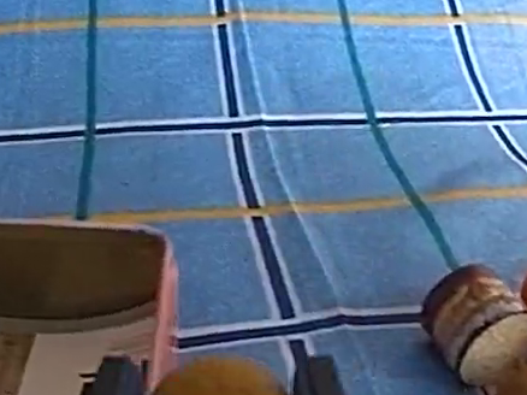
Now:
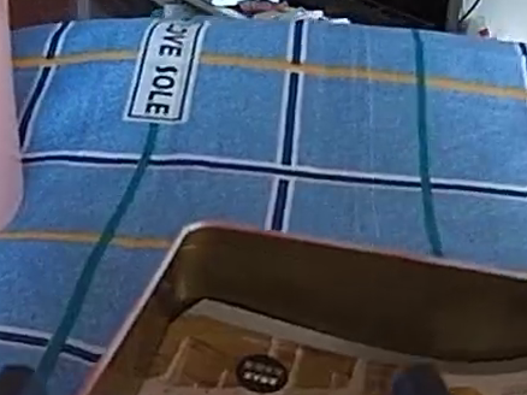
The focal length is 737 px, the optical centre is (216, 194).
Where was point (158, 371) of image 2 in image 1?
out of view
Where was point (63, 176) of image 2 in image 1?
out of view
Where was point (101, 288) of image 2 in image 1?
out of view
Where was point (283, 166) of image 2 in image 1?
out of view
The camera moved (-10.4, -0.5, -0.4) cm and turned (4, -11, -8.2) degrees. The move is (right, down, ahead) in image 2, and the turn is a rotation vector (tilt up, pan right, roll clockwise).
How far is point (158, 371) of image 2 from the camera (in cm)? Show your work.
Same point in image 1: out of view, so can't triangulate
Depth ≈ 25.6 cm
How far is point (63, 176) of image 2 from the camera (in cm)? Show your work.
Same point in image 1: out of view, so can't triangulate
Depth ≈ 39.0 cm
